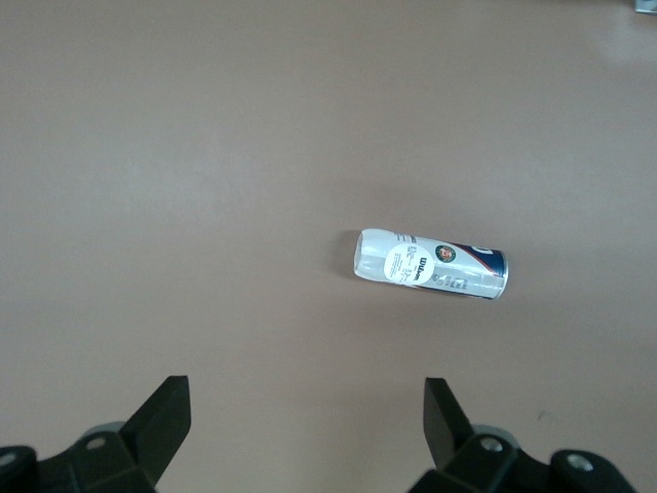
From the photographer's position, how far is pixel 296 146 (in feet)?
1.97

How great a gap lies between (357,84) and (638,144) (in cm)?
45.7

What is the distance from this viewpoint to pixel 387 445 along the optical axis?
0.65m

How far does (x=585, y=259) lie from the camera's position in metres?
0.64

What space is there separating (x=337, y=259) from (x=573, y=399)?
464 millimetres

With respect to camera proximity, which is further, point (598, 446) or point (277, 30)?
point (598, 446)

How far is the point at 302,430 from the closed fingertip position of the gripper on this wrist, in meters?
0.53

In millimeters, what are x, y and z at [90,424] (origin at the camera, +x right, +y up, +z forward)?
(-379, -273, 620)

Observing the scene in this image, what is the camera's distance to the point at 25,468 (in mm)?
97

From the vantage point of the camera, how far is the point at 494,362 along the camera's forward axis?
64.9cm

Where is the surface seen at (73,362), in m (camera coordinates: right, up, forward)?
(-0.399, -0.172, 0.610)

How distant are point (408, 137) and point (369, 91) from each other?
90 mm

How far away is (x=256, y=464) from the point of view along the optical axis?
0.64 metres

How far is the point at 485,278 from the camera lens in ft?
1.83

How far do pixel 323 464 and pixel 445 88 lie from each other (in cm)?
62.7

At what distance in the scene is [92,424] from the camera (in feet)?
2.04

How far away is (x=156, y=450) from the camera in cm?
12.4

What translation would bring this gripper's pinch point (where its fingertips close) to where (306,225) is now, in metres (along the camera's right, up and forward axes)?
(-0.028, 0.101, 0.447)

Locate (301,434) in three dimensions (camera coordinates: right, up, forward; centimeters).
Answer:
(-4.9, -29.8, 64.1)

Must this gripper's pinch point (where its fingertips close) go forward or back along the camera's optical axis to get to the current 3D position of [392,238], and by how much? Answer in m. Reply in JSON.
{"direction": "forward", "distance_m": 0.393}

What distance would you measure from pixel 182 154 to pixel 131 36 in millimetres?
181

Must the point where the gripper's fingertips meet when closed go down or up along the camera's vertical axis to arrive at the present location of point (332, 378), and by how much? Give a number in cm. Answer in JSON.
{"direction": "down", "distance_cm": 14.1}

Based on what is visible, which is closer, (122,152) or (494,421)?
(122,152)

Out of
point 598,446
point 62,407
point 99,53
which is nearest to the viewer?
point 99,53

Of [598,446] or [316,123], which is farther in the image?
[598,446]

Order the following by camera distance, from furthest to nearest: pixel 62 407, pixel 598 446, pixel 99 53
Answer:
pixel 598 446, pixel 62 407, pixel 99 53

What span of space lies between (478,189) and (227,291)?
422 millimetres
